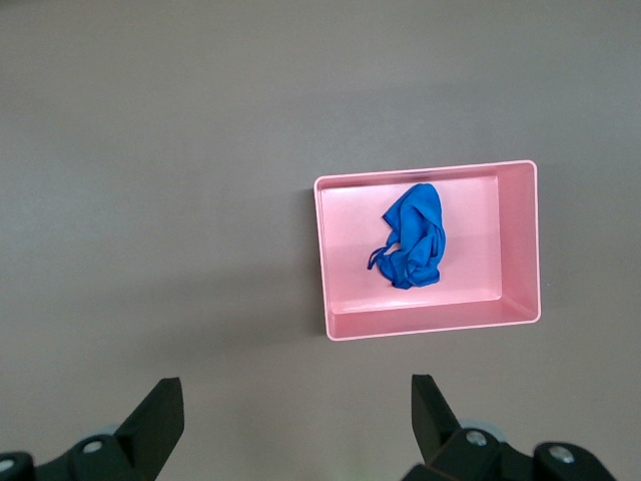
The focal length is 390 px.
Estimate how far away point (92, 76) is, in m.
0.617
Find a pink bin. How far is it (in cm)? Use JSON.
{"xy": [488, 288], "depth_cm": 66.6}
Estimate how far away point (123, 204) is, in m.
0.641
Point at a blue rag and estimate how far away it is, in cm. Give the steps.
Position in the image: (415, 220)
Edges: (400, 288), (419, 184)
Size in pixels = sqrt((419 - 400)**2 + (288 - 184)**2) = 106 px
True size ~ 17.2 cm
Depth = focal length * true size / size in pixels = 390 * 17.2 / 106 = 63.3 cm
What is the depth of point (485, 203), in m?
0.650
